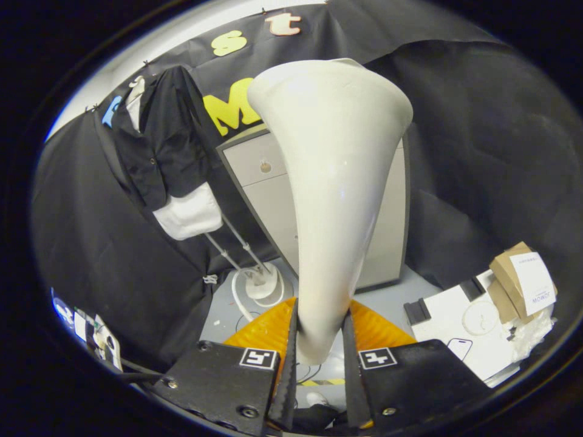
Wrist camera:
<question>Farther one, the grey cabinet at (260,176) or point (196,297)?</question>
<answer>point (196,297)</answer>
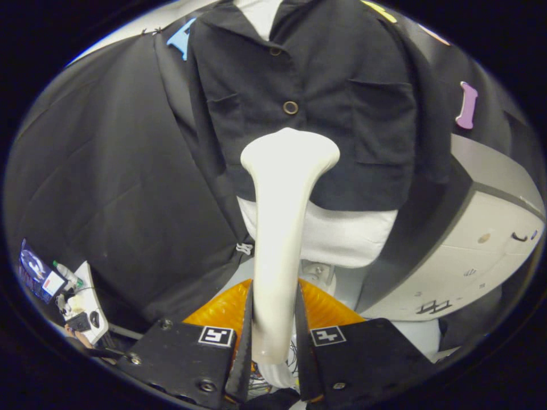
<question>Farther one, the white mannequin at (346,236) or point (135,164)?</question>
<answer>point (135,164)</answer>
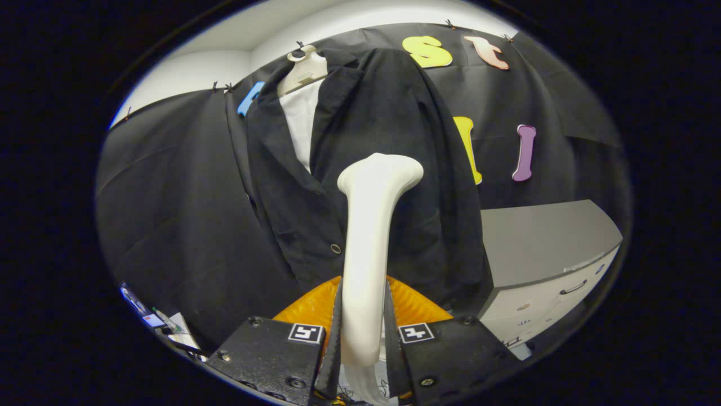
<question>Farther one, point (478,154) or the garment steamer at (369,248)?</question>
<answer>point (478,154)</answer>
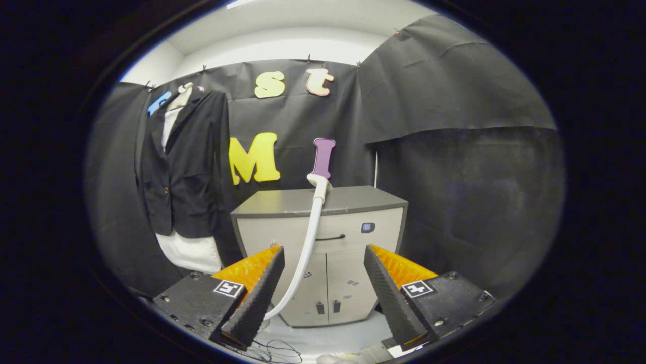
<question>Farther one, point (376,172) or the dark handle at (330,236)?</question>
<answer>point (376,172)</answer>
